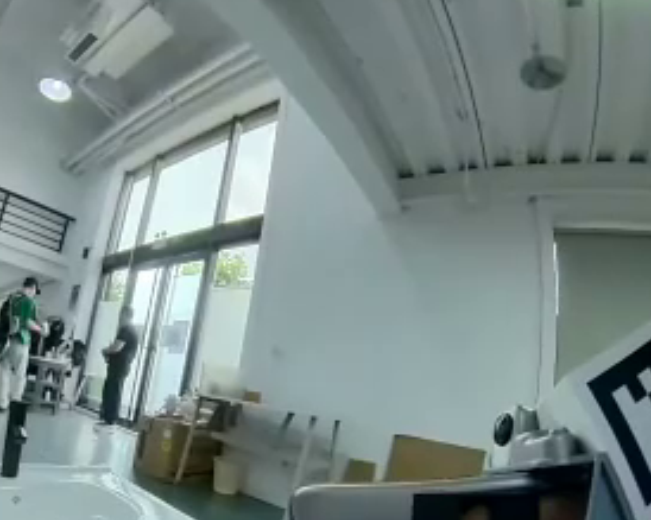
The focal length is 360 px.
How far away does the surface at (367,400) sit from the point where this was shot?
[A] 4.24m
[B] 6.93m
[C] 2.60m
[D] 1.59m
C

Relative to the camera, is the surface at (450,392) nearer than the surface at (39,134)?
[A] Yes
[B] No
A

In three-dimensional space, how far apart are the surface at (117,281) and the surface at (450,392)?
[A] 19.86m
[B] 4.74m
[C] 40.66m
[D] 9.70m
B

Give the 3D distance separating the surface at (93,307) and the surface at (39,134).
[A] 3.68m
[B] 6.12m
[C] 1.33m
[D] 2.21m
A

